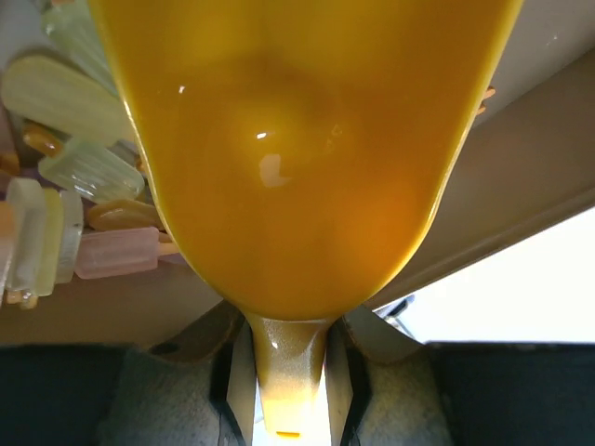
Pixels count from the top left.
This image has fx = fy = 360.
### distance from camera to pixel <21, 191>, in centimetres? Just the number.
10.7

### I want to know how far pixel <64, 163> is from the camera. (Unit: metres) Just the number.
0.111

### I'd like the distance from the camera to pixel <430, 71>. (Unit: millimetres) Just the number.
75

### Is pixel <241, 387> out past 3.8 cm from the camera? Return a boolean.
true

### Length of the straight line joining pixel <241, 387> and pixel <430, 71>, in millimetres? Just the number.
79

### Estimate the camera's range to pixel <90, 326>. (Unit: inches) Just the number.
6.8

